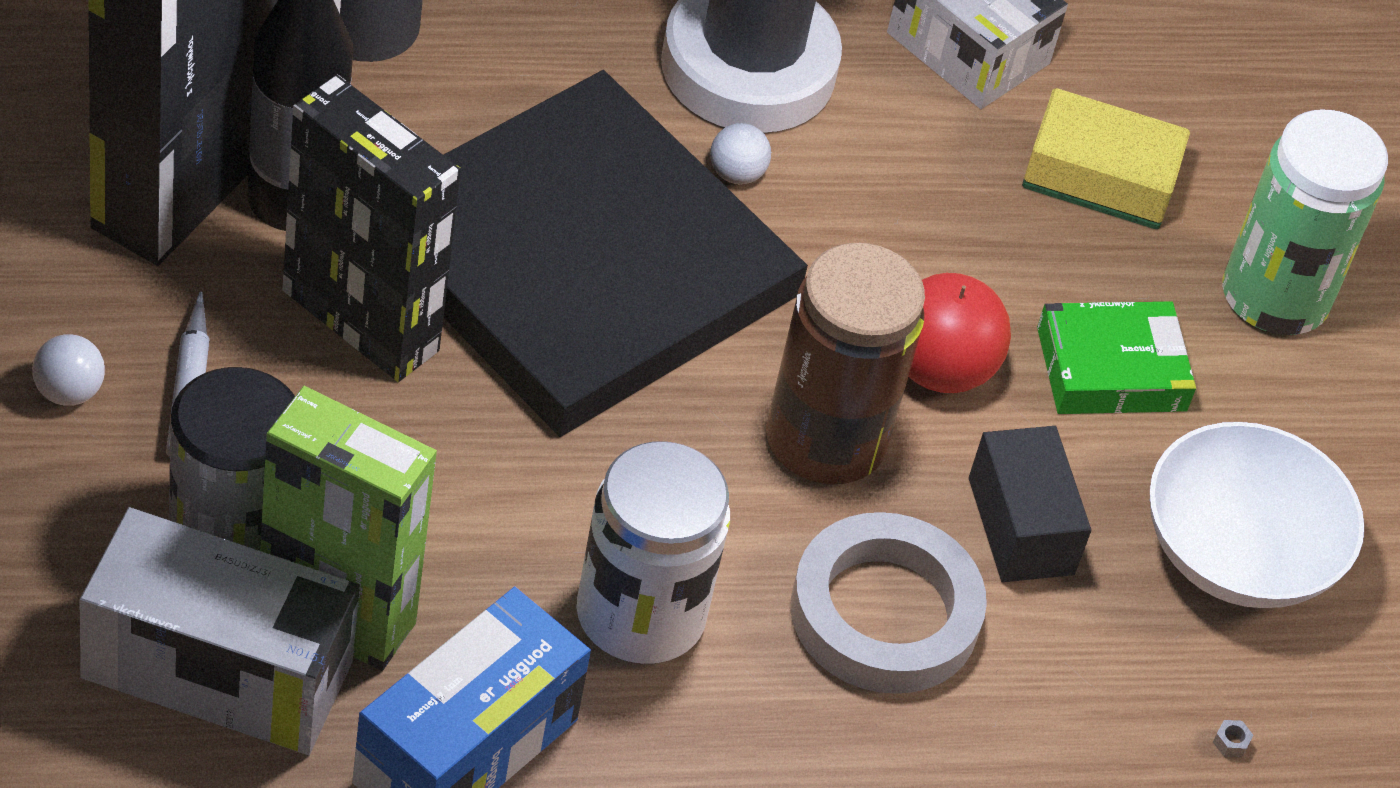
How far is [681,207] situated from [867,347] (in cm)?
23.5

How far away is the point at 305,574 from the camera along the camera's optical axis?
194.2 cm

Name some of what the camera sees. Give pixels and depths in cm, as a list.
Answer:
- jar [653,552]: 194.3 cm

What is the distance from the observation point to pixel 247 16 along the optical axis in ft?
6.89

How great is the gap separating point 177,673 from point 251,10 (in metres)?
0.42

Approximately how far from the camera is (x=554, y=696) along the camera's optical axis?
1944 millimetres

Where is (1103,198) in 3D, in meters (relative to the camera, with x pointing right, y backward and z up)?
(0.266, -2.290, 0.129)

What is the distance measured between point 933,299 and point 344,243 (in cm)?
36.4

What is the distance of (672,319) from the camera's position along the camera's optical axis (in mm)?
2156

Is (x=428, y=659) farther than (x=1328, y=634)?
No

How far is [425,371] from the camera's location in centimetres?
214.4

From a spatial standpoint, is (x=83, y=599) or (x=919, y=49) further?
(x=919, y=49)

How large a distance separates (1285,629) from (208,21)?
744 mm

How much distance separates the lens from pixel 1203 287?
2.27 metres

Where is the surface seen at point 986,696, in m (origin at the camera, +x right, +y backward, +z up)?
(0.169, -2.049, -0.179)

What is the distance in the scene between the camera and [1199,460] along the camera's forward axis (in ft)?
7.05

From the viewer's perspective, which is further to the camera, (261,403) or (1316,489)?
(1316,489)

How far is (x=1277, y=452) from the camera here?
7.062ft
